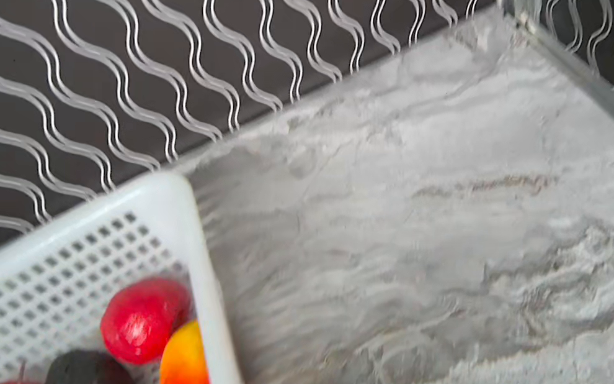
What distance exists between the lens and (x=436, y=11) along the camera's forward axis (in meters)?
0.49

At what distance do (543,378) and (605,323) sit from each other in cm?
5.6

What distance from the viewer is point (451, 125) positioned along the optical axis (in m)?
0.39

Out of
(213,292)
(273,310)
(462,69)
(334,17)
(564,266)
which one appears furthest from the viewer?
(334,17)

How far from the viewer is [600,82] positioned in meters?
0.41

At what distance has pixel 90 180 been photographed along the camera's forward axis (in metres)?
0.56

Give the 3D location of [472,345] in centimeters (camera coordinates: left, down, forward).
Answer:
(-11.6, 10.1, 27.6)

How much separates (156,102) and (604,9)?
487 millimetres

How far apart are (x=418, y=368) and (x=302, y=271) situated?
0.13 metres

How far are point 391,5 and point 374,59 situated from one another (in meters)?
0.07

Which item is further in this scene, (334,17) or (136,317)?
(334,17)

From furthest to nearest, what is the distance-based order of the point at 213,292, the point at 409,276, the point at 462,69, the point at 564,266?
the point at 462,69
the point at 409,276
the point at 564,266
the point at 213,292

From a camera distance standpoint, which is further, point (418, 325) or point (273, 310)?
point (273, 310)

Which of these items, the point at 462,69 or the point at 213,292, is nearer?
the point at 213,292

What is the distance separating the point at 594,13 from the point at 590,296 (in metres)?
0.29

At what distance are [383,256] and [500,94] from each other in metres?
0.20

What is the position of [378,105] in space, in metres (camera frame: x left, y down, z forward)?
(-0.079, -0.088, 0.444)

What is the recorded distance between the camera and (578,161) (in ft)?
1.03

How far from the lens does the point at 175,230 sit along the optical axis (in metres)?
0.37

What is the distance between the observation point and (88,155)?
53.6 centimetres

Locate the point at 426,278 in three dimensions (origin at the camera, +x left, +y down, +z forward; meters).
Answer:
(-0.095, 0.064, 0.317)

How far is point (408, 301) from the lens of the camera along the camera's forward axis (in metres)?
0.31

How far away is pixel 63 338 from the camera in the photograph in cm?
38.7
